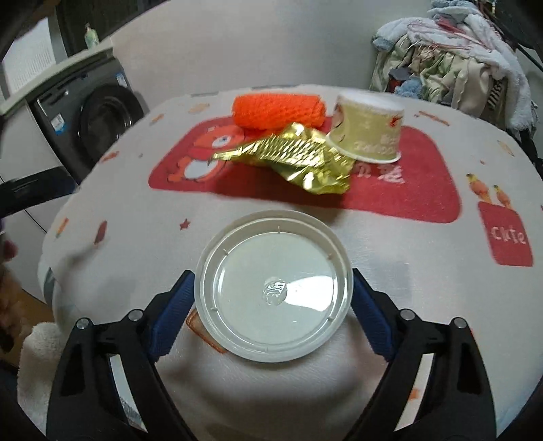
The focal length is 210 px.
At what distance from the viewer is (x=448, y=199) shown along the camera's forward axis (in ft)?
0.50

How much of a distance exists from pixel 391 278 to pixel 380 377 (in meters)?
0.07

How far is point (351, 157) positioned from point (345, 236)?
7.8 centimetres

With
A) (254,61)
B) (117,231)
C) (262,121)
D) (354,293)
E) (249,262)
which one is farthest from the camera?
(254,61)

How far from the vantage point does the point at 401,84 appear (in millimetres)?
561

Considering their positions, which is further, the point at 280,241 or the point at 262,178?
the point at 262,178

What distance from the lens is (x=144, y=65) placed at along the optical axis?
2.512 feet

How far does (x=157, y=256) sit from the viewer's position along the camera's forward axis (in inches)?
6.54

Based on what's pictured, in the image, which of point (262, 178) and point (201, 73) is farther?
point (201, 73)

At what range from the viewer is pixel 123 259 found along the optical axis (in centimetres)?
17.1

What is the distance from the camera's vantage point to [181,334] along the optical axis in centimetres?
12.1

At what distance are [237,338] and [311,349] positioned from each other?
3.9 centimetres

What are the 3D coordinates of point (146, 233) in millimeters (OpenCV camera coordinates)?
(-128, 17, 186)

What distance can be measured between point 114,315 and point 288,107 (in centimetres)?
29.0

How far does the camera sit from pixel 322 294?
0.11 metres

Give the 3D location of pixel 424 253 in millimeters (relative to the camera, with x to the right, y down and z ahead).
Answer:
(117, 28, 127)

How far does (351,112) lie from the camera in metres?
0.17

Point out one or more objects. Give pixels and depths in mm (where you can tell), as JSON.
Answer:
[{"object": "washing machine", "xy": [98, 126]}, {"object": "orange foam net", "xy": [278, 110]}, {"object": "white plastic lid", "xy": [273, 287], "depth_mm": 114}, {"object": "red bear mat", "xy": [424, 176], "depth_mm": 174}, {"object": "crumpled gold wrapper", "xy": [292, 159], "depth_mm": 167}, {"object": "tipped gold paper cup", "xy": [368, 134], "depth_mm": 165}]
